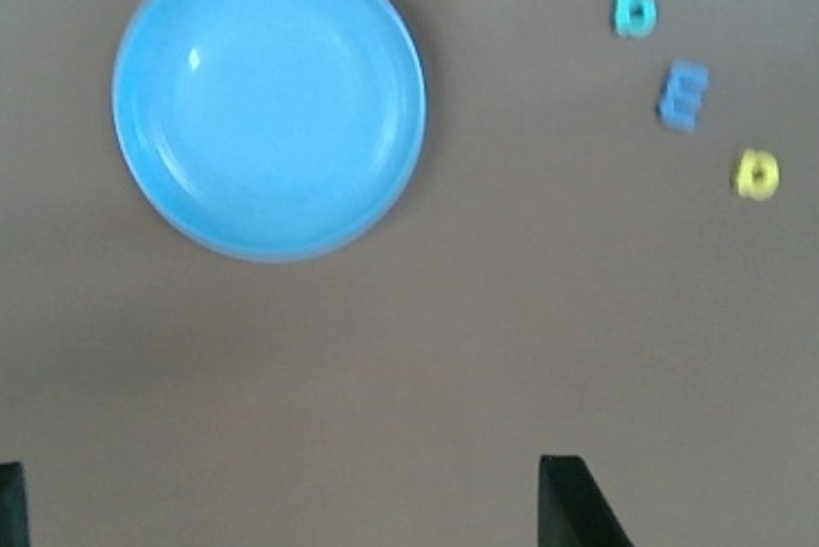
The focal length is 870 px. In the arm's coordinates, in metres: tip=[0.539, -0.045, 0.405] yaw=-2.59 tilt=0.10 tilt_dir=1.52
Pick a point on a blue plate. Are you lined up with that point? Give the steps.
Blue plate: at (268, 83)
Spot straight below the gripper: (360, 140)
Gap right in the picture: about -0.059 m
Gap up in the picture: about 0.038 m
Picture right, in the arm's axes = (cos(yaw), sin(yaw)) = (cos(-2.59), sin(-2.59)) = (-0.852, -0.524)
Picture up, in the arm's axes = (-sin(yaw), cos(yaw)) = (0.524, -0.852)
Move = gap right * picture right + gap up * picture up = -0.059 * (-0.852, -0.524) + 0.038 * (0.524, -0.852) = (0.070, -0.001) m
Goal = tip + move = (0.539, -0.045) + (0.070, -0.001) = (0.609, -0.046) m
Distance to move = sqrt(0.070^2 + (-0.001)^2) = 0.070 m
Lined up (within 0.02 m)? 0.070 >= 0.02, so no
